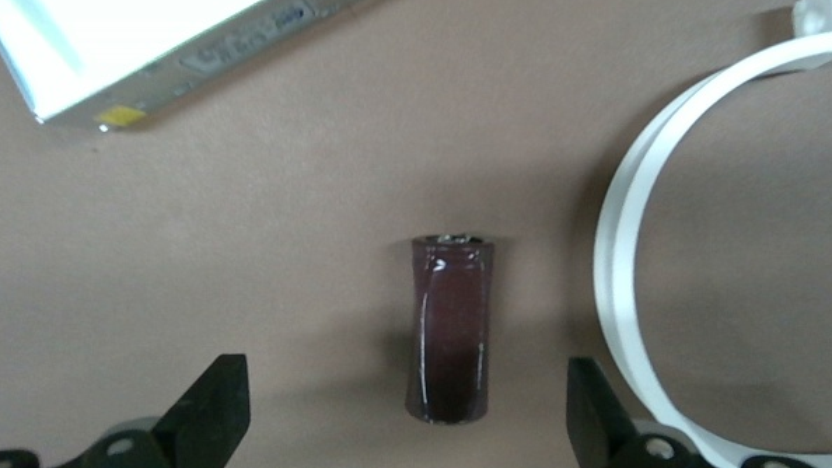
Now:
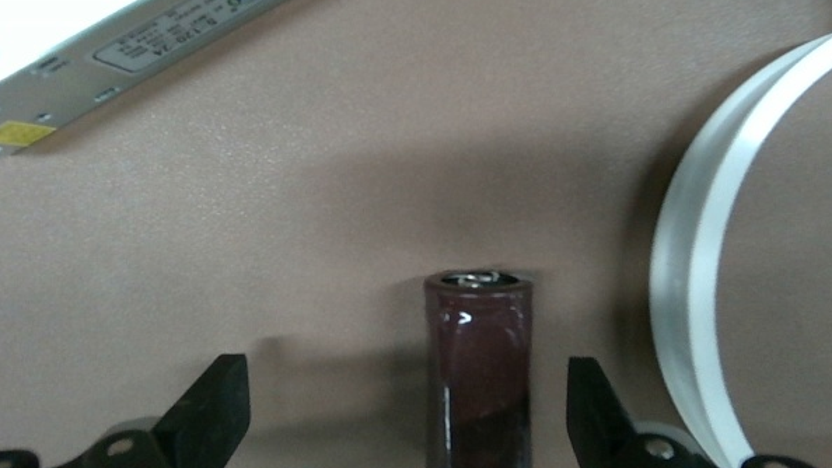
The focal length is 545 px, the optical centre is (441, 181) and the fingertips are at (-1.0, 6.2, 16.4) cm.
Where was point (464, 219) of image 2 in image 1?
[447, 195]
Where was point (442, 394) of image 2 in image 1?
[420, 324]
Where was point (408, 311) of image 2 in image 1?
[402, 265]
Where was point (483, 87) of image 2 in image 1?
[468, 93]
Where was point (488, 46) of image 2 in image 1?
[473, 61]
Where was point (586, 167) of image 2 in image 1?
[547, 159]
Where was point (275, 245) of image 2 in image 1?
[302, 209]
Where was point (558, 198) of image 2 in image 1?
[523, 182]
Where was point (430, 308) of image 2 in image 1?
[415, 259]
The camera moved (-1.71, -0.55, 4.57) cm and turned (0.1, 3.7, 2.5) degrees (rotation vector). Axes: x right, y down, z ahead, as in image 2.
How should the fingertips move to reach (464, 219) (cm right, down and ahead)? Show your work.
Same point in image 1: (447, 195)
Lens distortion: small
Without the rotation = (447, 195) rotated by (-0.1, -3.7, -2.5) degrees = (412, 196)
Shift in x = 412 − 464 = -52 px
Pixels from centre = 412 − 441 = -29 px
Depth = (focal length × move right − pixels from centre × move ahead) ÷ shift = (545 × (-1.71) − (-29) × 4.57) ÷ (-52) = (-931.95 − (-132.53)) ÷ (-52) = -799.42 ÷ (-52) = 15.4 cm
Right of the camera = (x − centre x) × depth ÷ focal length = (464 − 441) × 15.4 ÷ 545 = 0.6 cm
Down from the camera = (y − centre y) × depth ÷ focal length = (219 − 181) × 15.4 ÷ 545 = 1.1 cm
From the fingertips = (right, down, depth) − fingertips = (0.6, 1.1, 15.4) − (-1.0, 6.2, 16.4) = (1.6, -5.1, -1.0) cm
If I closed now, would that point be between the fingertips? no
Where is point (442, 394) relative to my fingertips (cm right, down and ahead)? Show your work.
Same point in image 1: (420, 324)
Lens distortion: small
Without the rotation = (420, 324) rotated by (-0.1, -3.7, -2.5) degrees = (391, 327)
Shift in y = 327 − 394 = -67 px
Pixels from centre = 327 − 181 = 146 px
Depth = (focal length × move down − pixels from centre × move ahead) ÷ shift = (545 × (-0.55) − 146 × 4.57) ÷ (-67) = (-299.75 − 667.22) ÷ (-67) = -966.97 ÷ (-67) = 14.4 cm
Right of the camera = (x − centre x) × depth ÷ focal length = (442 − 441) × 14.4 ÷ 545 = 0.0 cm
Down from the camera = (y − centre y) × depth ÷ focal length = (394 − 181) × 14.4 ÷ 545 = 5.6 cm
From the fingertips = (right, down, depth) − fingertips = (0.0, 5.6, 14.4) − (-1.0, 6.2, 16.4) = (1.0, -0.6, -2.0) cm
If I closed now, would that point be between the fingertips? yes
